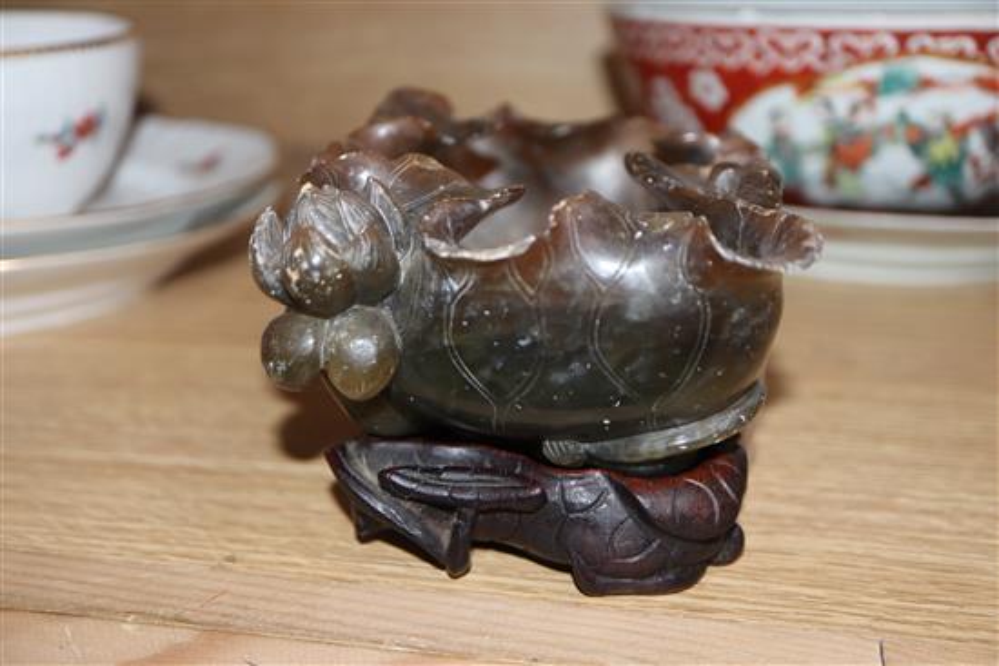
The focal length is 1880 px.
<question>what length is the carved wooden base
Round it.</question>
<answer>9cm</answer>
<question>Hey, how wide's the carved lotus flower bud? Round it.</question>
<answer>3cm</answer>
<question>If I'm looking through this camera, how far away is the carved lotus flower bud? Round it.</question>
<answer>41cm</answer>
